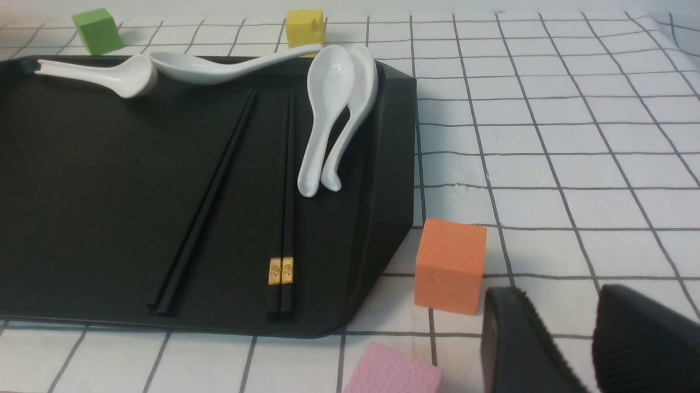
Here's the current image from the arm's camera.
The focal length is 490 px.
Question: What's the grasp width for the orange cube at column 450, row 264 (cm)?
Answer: The orange cube at column 450, row 264: about 3.4 centimeters.

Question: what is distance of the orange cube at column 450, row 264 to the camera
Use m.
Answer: 0.254 meters or so.

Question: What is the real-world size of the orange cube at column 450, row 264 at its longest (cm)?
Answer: Around 4.9 centimeters long.

